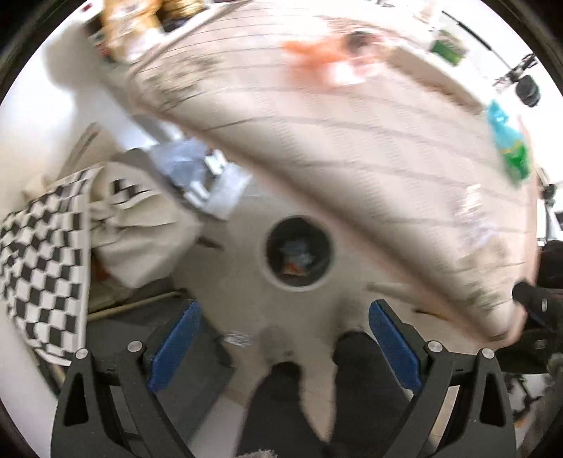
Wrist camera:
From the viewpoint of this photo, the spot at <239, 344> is 87 cm away.
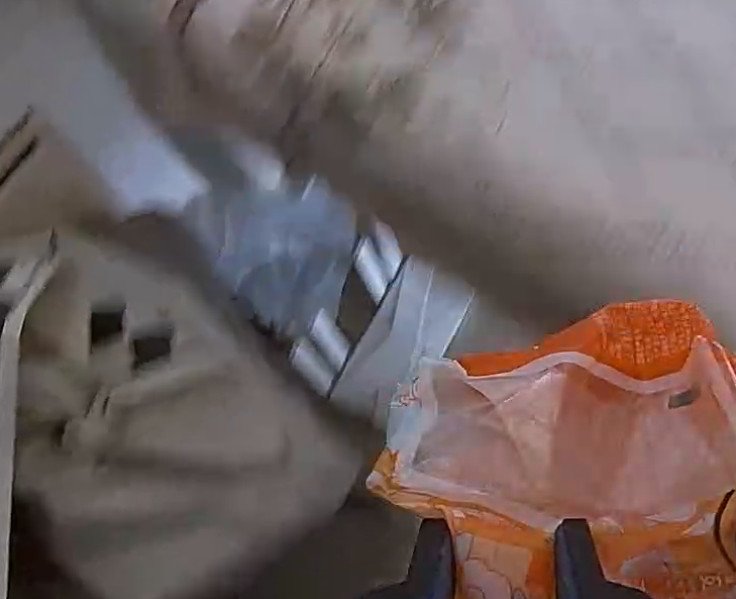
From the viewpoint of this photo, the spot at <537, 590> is 11 cm away.
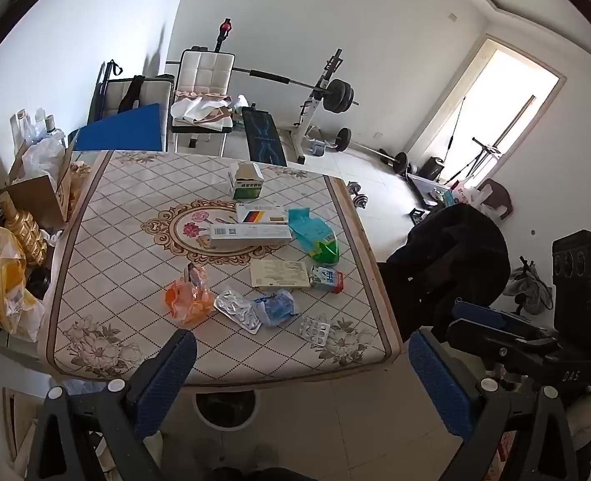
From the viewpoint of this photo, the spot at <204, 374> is 42 cm away.
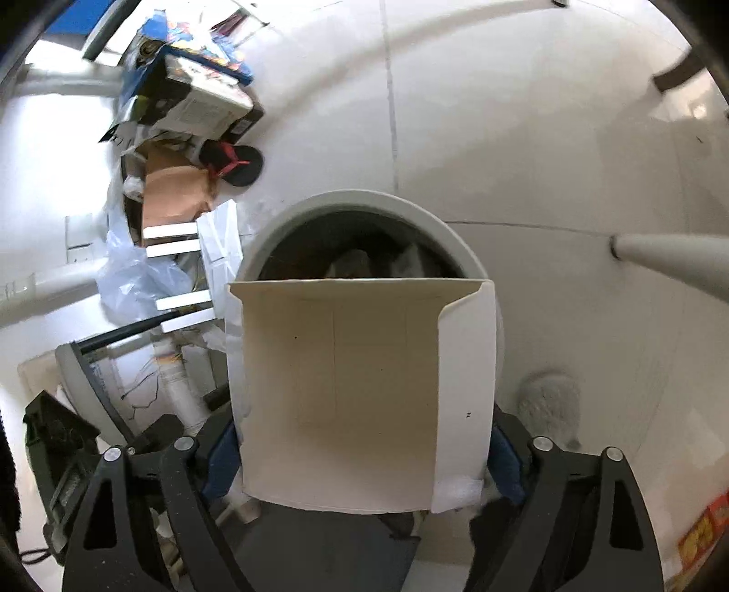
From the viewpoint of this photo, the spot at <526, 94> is 29 cm away.
